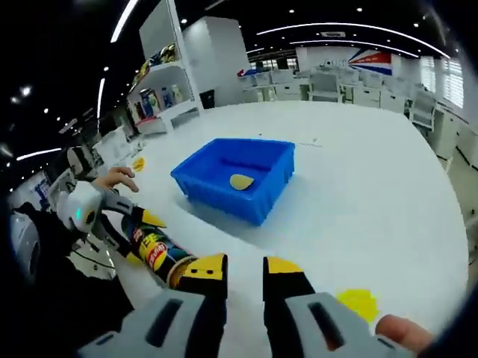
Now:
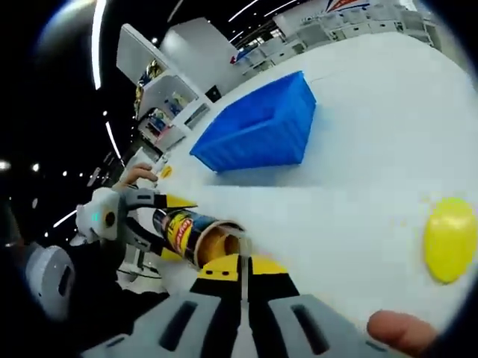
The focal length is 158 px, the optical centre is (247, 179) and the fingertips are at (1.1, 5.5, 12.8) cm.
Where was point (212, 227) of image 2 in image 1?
[184, 260]
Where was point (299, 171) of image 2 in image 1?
[258, 232]
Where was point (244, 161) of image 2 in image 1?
[215, 204]
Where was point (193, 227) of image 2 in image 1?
[168, 253]
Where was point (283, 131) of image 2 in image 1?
[256, 205]
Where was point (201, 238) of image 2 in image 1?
[175, 267]
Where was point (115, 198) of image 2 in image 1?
[98, 199]
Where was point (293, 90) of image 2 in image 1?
[277, 166]
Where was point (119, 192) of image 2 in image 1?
[102, 192]
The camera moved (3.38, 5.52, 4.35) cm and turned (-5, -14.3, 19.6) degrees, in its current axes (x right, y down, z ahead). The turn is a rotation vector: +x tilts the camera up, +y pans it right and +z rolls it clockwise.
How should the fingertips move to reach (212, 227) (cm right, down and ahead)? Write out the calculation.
In image 1: (184, 260)
Lens distortion: too large to triangulate
Depth ≈ 14.0 cm
Right of the camera ≈ -3.2 cm
Down from the camera ≈ 4.5 cm
From the fingertips = (right, down, depth) - fingertips = (-3.2, 4.5, 14.0) - (1.1, 5.5, 12.8) = (-4.3, -1.0, 1.2) cm
Is that point where the fingertips would close? maybe
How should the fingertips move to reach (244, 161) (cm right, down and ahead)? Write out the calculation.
In image 1: (215, 204)
Lens distortion: small
Without the rotation = (215, 204) rotated by (5, 14.3, -19.6) degrees = (262, 192)
Parallax in y = 192 - 161 = 31 px
Pixels from centre = 192 - 179 = 13 px
Depth = (focal length · move down - pixels from centre · move ahead) / parallax = (158 · 5.52 - 13 · 4.35) / 31 = (872.16 - 56.55) / 31 = 815.61 / 31 = 26.3 cm
Right of the camera = (x - centre x) · depth / focal length = (244 - 247) · 26.3 / 158 = -0.5 cm
Down from the camera = (y - centre y) · depth / focal length = (161 - 179) · 26.3 / 158 = -3.0 cm
From the fingertips = (right, down, depth) - fingertips = (-0.5, -3.0, 26.3) - (1.1, 5.5, 12.8) = (-1.6, -8.5, 13.5) cm
Is that point where the fingertips would close? no
